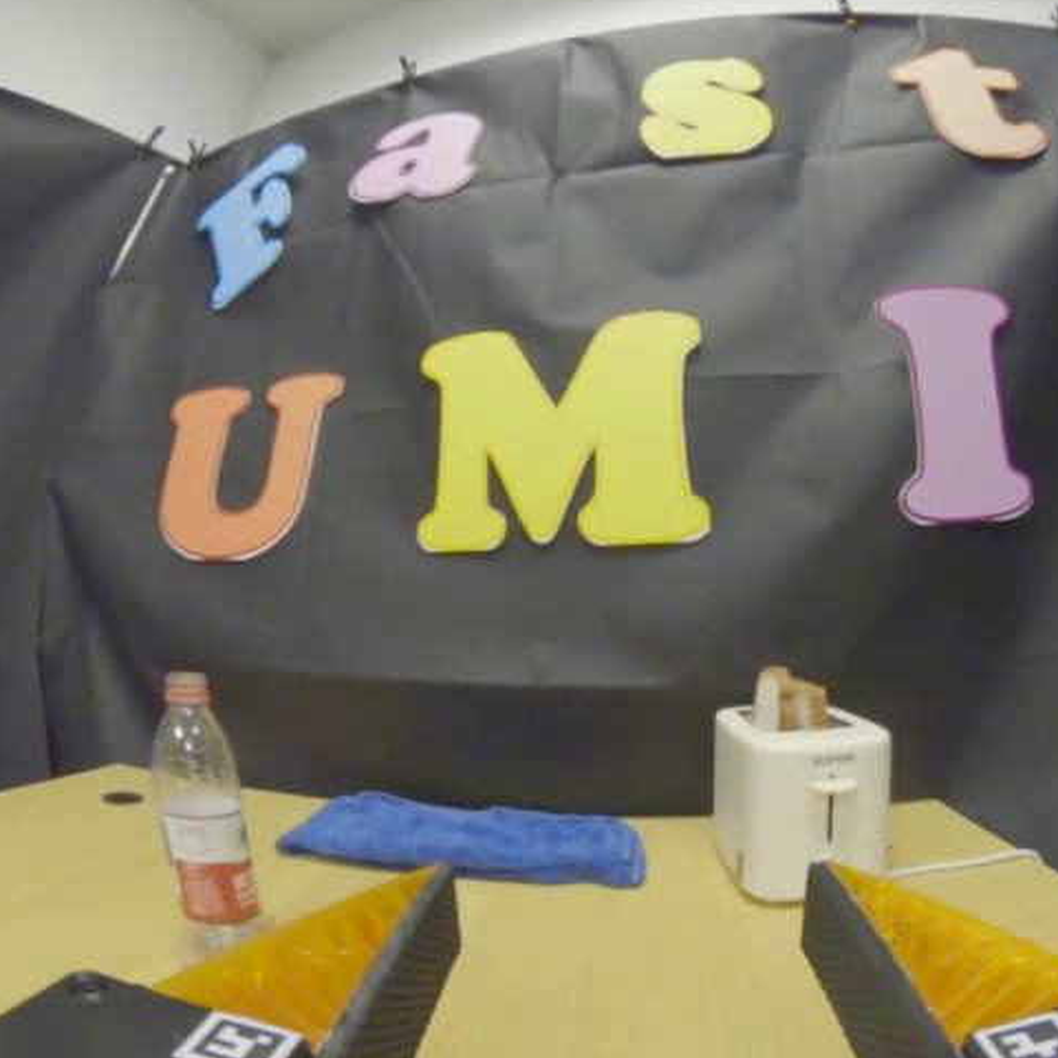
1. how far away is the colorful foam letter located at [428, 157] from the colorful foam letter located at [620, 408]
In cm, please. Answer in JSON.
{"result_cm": 66.1}
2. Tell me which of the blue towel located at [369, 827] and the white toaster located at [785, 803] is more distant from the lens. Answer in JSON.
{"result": "blue towel"}
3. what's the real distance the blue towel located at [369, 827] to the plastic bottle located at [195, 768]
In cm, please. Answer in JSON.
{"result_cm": 33.3}
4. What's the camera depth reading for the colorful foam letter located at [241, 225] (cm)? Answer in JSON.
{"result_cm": 99.4}
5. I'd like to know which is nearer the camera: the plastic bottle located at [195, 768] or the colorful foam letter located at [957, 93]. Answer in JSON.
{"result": "plastic bottle"}
